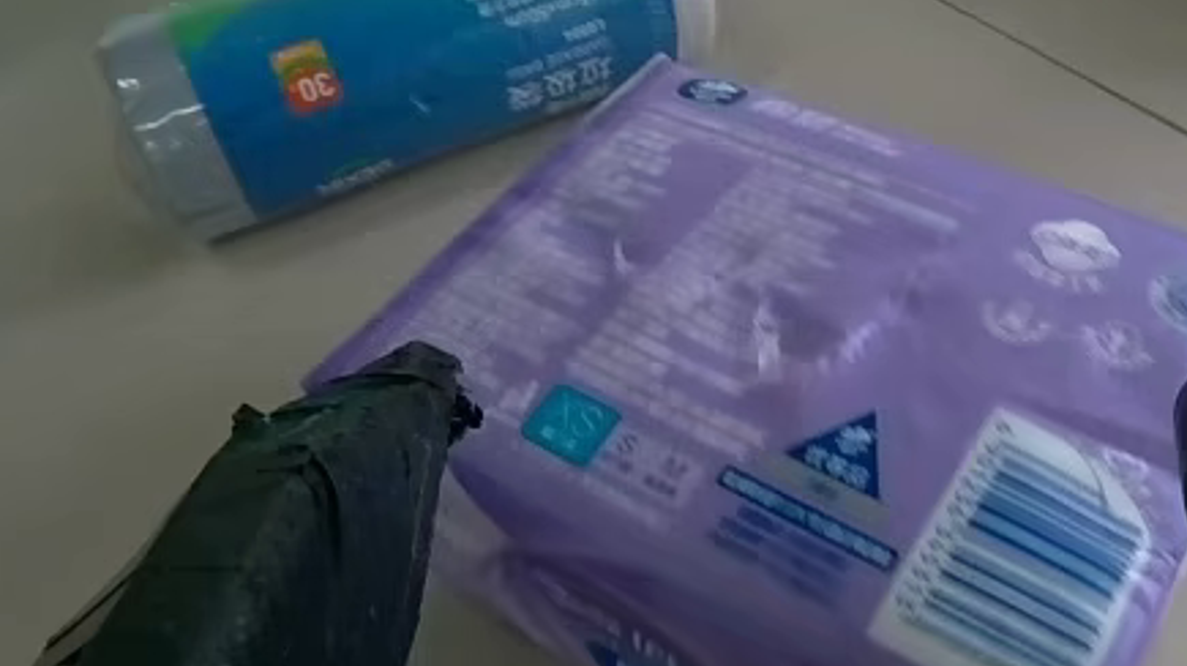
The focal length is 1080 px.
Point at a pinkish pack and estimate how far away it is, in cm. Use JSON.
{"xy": [819, 462], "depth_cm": 12.5}
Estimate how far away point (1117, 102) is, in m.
0.260
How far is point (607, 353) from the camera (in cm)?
14.0
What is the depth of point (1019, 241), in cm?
15.0
